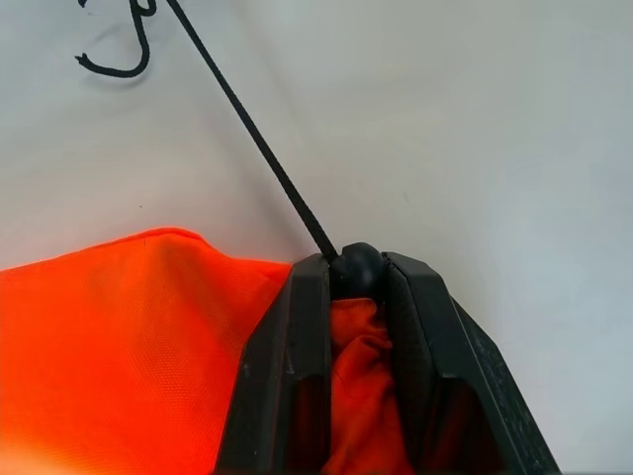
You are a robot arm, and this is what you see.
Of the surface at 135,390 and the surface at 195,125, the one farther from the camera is the surface at 195,125.
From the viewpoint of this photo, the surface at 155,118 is 12.2 cm away.
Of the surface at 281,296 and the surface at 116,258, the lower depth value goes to the surface at 281,296.
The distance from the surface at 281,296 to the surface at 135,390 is 4.2 cm.
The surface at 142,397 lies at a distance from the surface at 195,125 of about 7.7 cm.
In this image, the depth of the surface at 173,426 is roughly 8.3 cm.
